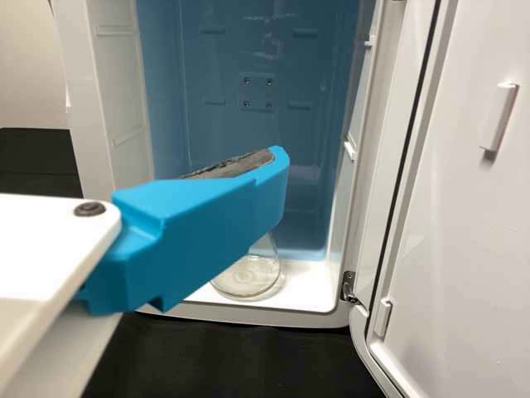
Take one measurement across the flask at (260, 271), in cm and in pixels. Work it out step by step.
Physical span ≈ 6.9 cm
Edges: (230, 298), (278, 257)
Apparent span = √((278 − 230)² + (298 − 257)²) = 63 px
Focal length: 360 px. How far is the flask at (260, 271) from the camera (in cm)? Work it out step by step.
Distance from the camera = focal length × physical span ÷ apparent span = 360 × 6.9 ÷ 63 = 39.4 cm
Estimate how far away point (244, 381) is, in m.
0.32
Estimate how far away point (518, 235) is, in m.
0.18
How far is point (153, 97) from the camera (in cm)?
38.3
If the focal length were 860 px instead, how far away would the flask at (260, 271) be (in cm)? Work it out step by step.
Distance from the camera = focal length × physical span ÷ apparent span = 860 × 6.9 ÷ 63 = 94.2 cm
